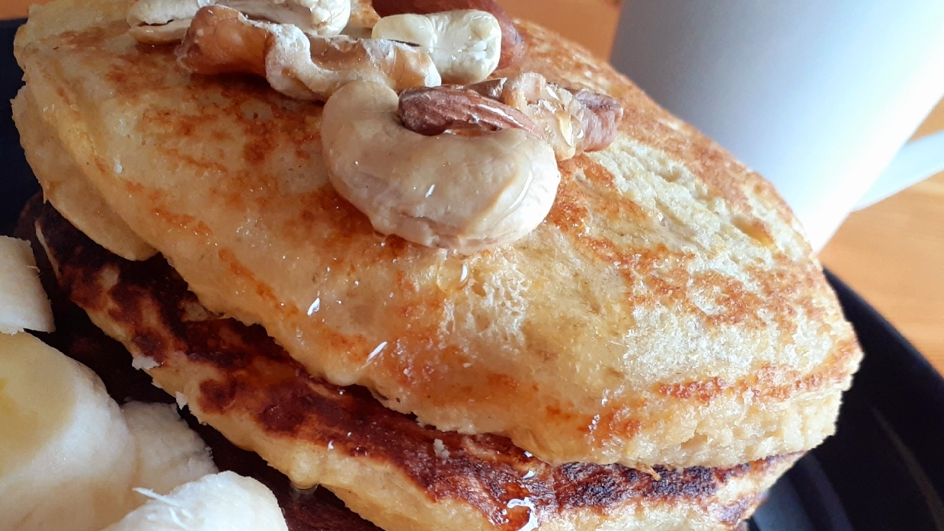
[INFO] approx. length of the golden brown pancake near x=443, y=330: 9.9 cm.
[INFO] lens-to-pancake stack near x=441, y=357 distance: 16.6 cm.
